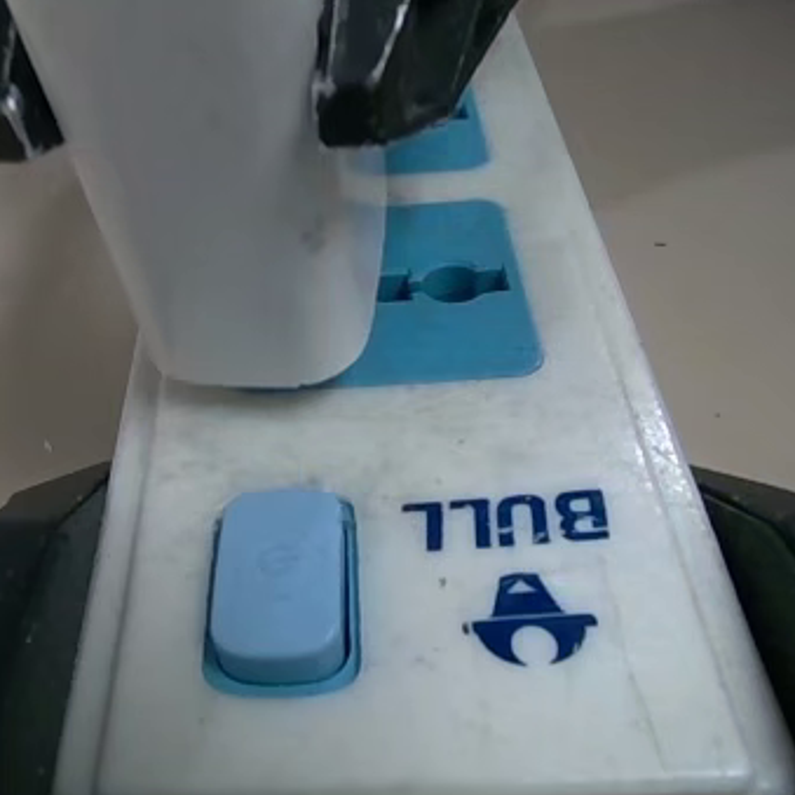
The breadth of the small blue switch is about 0.4 inches.
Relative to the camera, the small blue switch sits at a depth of 3.0 inches.
